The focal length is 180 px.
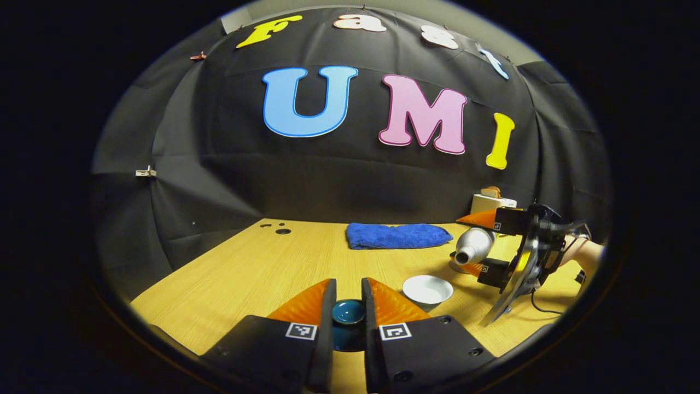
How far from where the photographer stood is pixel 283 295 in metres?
0.224

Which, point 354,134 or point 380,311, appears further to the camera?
point 354,134

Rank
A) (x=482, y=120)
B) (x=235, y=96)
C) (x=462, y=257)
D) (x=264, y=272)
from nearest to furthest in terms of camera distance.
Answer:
(x=462, y=257) → (x=264, y=272) → (x=235, y=96) → (x=482, y=120)

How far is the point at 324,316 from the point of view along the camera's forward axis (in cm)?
7.7

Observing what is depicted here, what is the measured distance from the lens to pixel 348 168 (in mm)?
576

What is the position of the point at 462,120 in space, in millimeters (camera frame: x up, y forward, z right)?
(361, 517, 454)

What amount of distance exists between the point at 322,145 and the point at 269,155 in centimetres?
18.9

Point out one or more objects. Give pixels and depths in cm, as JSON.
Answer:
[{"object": "dark blue teacup lid", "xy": [348, 313], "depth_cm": 9.3}, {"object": "bottle", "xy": [473, 246], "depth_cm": 19.8}, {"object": "desk", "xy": [257, 268], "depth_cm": 29.1}, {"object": "small white box", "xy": [492, 201], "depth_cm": 51.6}]

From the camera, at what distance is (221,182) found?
1.736 ft

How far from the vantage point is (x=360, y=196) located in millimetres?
612

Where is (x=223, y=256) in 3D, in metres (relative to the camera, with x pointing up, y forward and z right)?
(-0.150, 0.304, -0.292)

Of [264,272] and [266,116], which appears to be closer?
[264,272]

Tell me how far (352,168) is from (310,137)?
18.5cm

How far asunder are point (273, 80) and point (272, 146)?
283 mm

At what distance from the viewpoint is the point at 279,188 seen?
0.587 meters

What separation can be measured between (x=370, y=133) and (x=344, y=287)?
507 mm

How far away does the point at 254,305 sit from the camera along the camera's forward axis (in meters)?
0.183

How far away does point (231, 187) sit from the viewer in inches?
21.60
